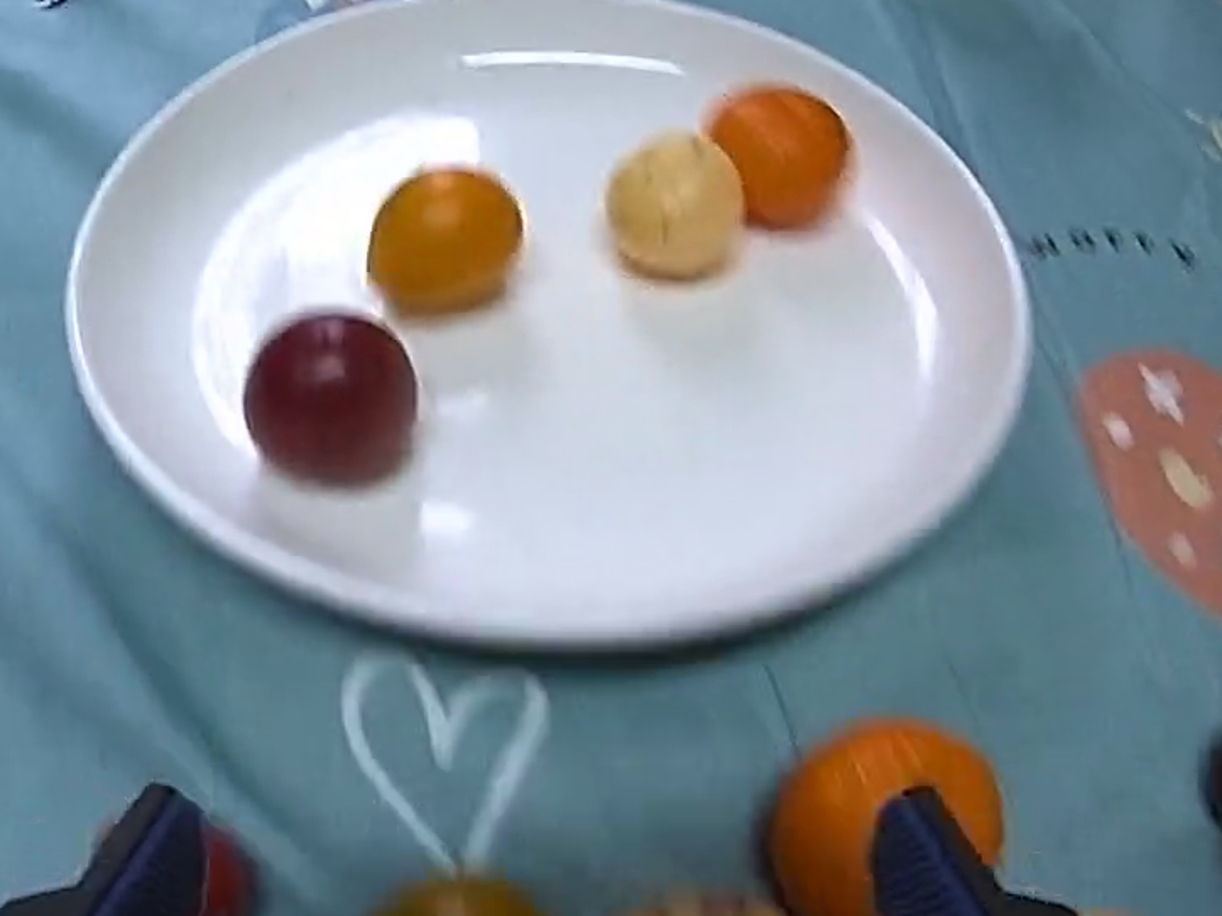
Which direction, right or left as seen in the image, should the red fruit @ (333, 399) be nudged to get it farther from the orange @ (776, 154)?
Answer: Left.
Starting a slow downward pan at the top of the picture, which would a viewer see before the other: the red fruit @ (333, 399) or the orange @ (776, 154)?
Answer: The orange.
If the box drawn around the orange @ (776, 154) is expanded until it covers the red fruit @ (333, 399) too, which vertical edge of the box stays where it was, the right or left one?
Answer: Right.
